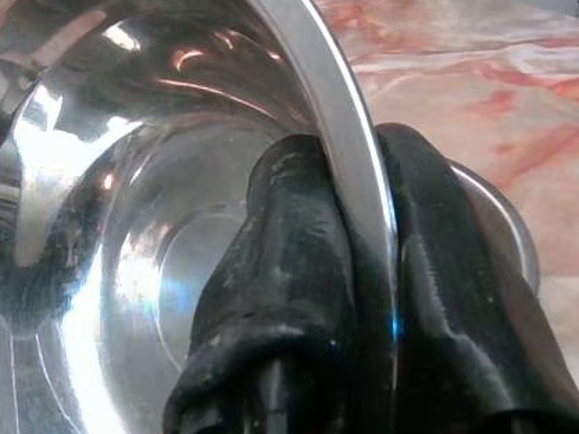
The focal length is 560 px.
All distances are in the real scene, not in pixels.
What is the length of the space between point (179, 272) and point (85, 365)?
0.038 m

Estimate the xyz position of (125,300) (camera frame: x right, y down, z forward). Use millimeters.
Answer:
(-43, 22, 152)

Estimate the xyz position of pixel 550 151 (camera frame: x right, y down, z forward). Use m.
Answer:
(0.163, -0.041, 0.340)

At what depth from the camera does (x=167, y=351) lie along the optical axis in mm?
143

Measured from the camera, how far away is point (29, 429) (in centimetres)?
15.0

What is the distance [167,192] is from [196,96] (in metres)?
0.026

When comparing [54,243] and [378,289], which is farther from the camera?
[54,243]

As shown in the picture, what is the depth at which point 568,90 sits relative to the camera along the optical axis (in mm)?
408

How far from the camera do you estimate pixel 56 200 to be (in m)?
0.157

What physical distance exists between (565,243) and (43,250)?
0.232 m

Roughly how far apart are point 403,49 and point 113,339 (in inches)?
17.87

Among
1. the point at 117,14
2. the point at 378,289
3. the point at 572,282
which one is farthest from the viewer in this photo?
the point at 572,282

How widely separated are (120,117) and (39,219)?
0.122 ft

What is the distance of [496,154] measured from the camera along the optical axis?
34.6 centimetres

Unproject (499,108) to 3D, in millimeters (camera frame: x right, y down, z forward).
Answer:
(152, -78, 398)

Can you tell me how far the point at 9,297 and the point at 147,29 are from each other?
84mm

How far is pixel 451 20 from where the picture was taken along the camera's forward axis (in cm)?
58.8

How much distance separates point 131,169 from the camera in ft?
0.498

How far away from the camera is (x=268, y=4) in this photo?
0.076 meters

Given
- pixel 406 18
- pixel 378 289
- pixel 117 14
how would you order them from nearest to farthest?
pixel 378 289, pixel 117 14, pixel 406 18

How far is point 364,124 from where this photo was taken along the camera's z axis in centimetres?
6.6

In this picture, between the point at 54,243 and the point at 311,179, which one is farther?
the point at 54,243

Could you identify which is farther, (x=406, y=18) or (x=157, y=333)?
(x=406, y=18)
